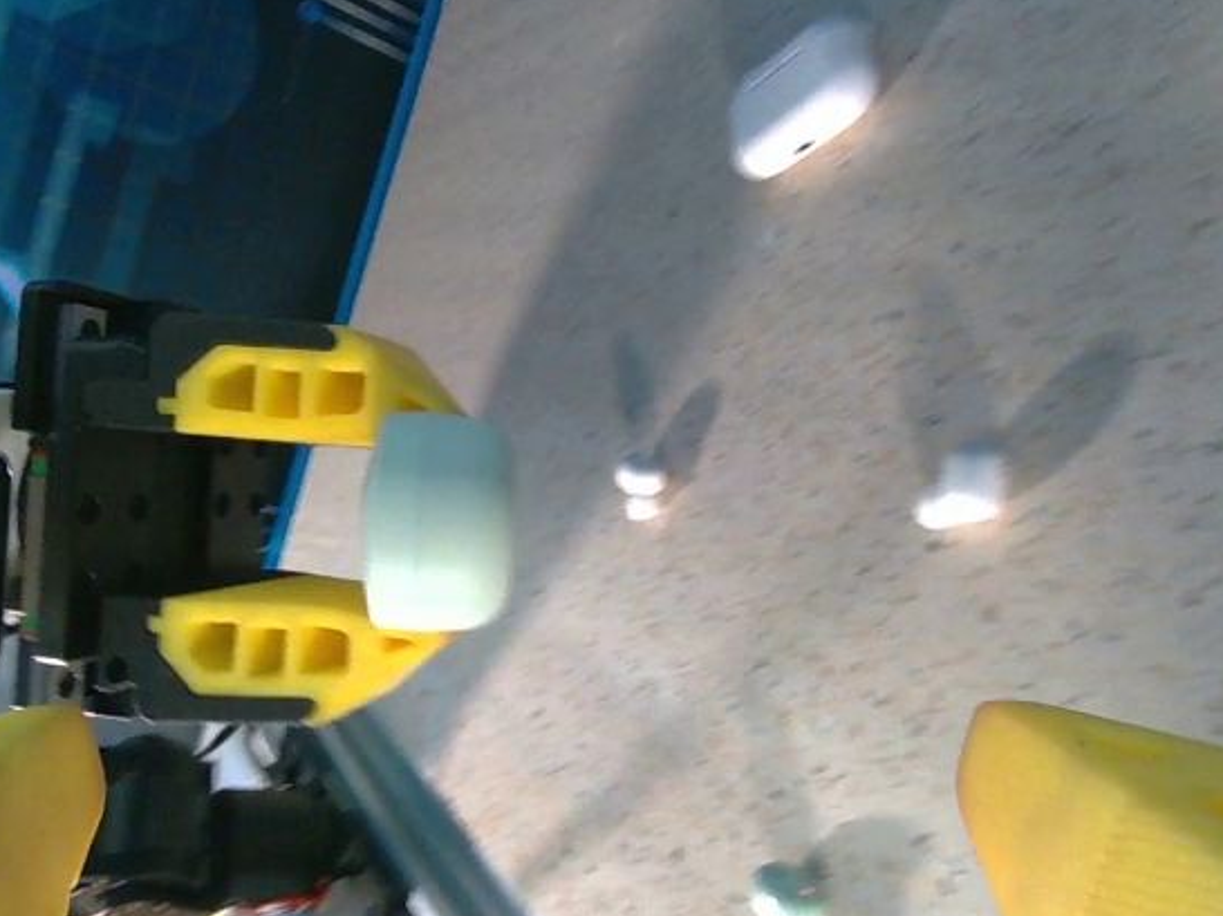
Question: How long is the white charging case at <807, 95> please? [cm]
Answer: 5.9

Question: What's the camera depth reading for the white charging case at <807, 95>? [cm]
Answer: 30.3

